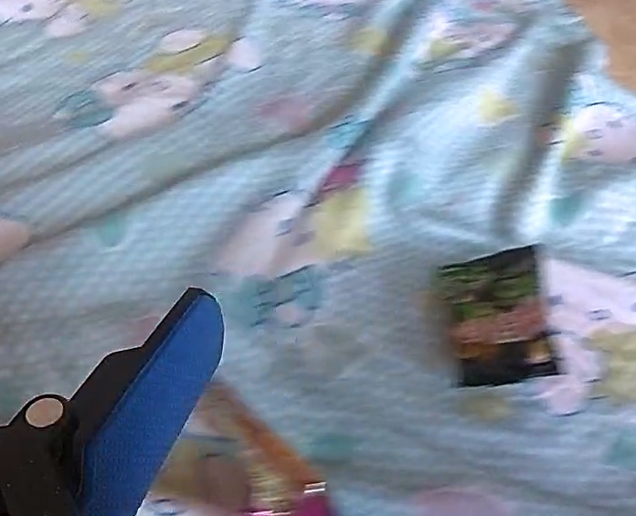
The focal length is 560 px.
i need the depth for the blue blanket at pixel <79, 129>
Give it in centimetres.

30

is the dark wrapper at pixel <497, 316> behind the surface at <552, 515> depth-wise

yes

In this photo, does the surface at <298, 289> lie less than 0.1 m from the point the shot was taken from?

no

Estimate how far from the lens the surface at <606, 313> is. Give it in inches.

10

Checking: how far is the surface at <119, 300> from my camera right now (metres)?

0.24

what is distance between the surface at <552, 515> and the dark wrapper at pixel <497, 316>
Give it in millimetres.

92

